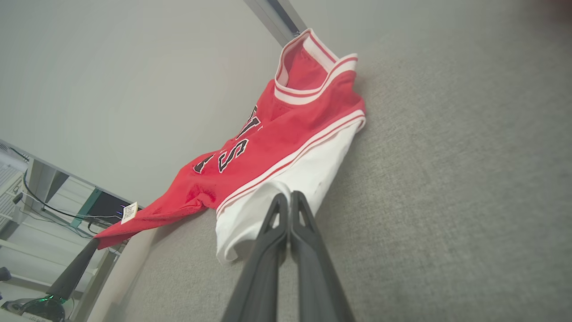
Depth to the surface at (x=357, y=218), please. 5.3 in
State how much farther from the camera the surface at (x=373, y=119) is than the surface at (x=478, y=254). 3.5 in
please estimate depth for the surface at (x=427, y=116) 5.6 in
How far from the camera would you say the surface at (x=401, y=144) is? 5.7 in
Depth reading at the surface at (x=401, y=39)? 8.9 in
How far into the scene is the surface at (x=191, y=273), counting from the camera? 9.3 in
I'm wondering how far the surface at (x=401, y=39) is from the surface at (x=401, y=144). 6.1 in
